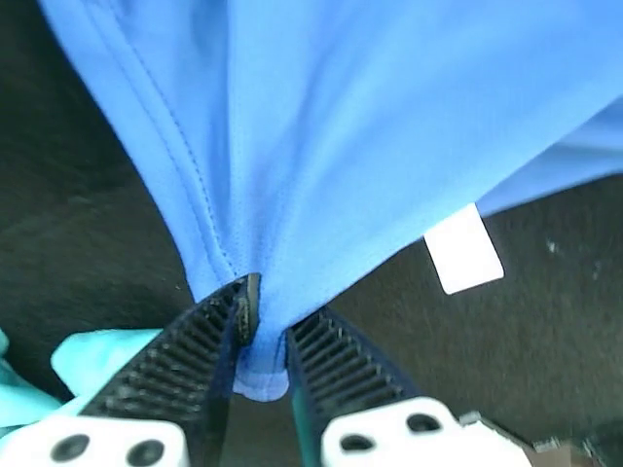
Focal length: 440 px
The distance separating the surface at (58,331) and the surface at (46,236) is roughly 5.1 cm.
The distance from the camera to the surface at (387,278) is 21.1 cm.
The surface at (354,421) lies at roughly 7.8 cm from the camera.
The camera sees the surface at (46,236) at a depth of 20.1 cm.
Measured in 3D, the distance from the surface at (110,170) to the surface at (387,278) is 13.5 cm.
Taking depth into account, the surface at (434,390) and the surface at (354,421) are 17.1 cm apart.
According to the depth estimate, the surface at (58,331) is 22.0 cm from the camera.
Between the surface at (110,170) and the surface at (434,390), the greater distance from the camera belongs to the surface at (434,390).
